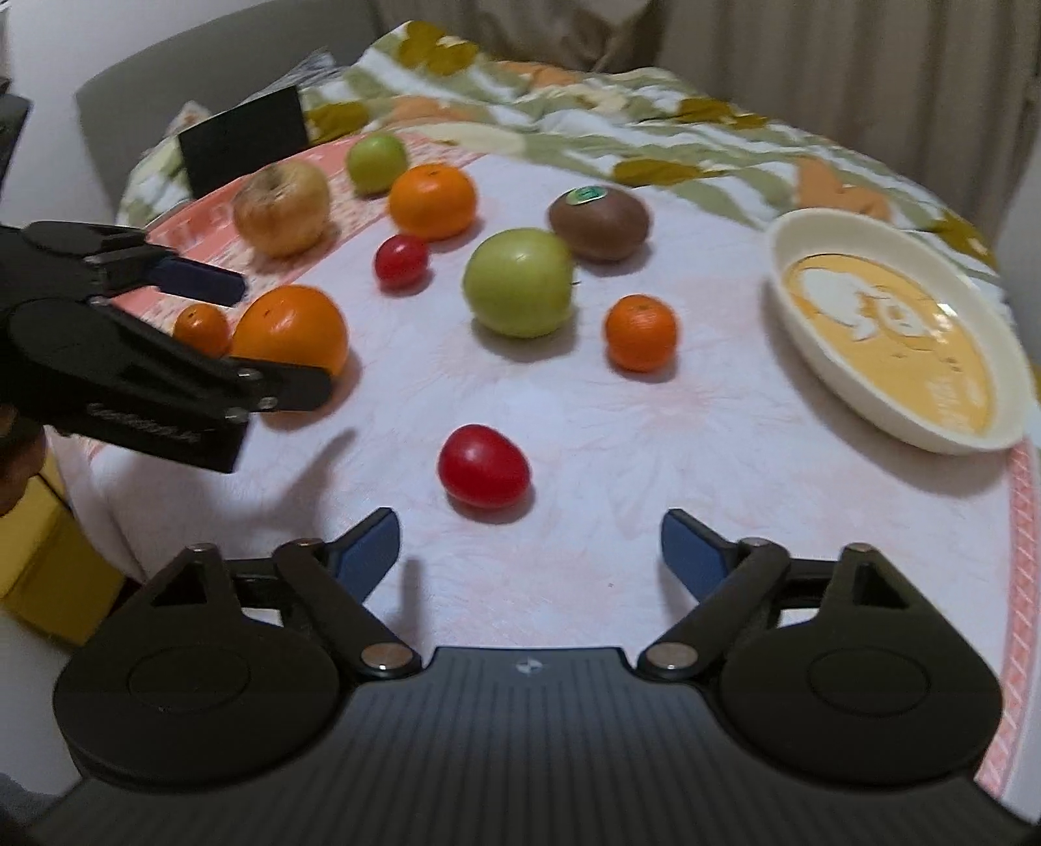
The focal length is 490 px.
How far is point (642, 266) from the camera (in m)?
0.28
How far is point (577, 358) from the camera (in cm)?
23.0
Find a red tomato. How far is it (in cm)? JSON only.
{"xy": [482, 468], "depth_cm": 17.1}
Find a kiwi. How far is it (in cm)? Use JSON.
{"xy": [602, 221], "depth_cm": 25.4}
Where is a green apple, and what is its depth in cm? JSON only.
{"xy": [518, 277], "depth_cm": 20.9}
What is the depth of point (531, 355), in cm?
23.3
